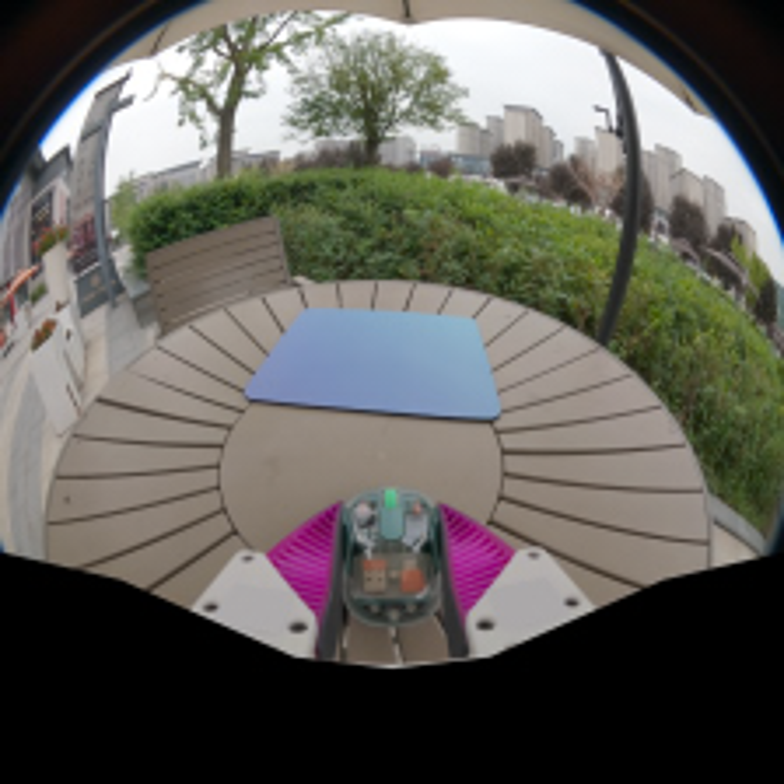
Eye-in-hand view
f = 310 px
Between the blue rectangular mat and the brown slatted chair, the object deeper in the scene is the brown slatted chair.
